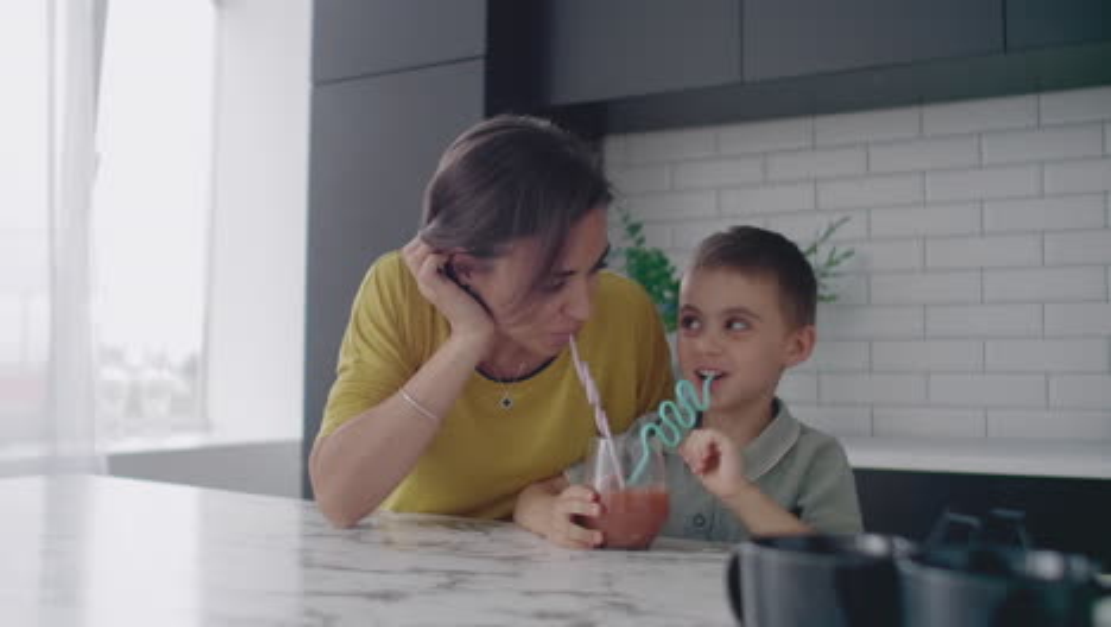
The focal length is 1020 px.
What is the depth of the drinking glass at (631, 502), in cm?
112.0
